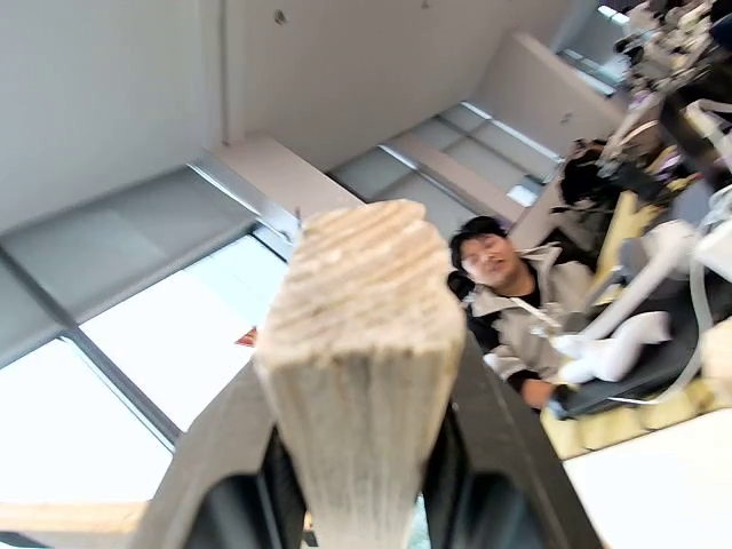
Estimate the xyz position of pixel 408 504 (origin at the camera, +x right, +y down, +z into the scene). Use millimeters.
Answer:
(9, 42, 69)

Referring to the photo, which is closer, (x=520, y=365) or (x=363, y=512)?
(x=363, y=512)

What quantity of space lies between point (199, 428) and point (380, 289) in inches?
1.59

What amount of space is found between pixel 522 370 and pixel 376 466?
116.4 centimetres

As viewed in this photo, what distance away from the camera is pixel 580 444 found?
1.950 ft

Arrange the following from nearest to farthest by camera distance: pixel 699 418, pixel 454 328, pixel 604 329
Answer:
pixel 454 328 → pixel 699 418 → pixel 604 329

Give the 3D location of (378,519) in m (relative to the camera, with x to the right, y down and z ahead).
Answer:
(0.003, 0.046, 0.072)

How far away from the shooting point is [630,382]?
1.804 feet

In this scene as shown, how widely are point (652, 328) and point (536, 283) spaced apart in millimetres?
584

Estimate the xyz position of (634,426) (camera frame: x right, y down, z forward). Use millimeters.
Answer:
(397, 193, 513)

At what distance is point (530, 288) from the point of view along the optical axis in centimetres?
111.9

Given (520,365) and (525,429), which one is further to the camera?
(520,365)

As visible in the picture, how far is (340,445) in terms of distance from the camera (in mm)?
60

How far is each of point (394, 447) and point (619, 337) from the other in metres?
0.670

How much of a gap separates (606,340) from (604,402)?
0.106 meters

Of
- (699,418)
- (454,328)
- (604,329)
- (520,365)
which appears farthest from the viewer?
(520,365)

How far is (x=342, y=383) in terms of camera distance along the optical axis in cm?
5.4

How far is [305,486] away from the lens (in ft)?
0.217

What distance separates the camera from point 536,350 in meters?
1.102

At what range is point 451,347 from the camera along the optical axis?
5.3 cm

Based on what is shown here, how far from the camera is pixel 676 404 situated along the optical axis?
46.9 centimetres
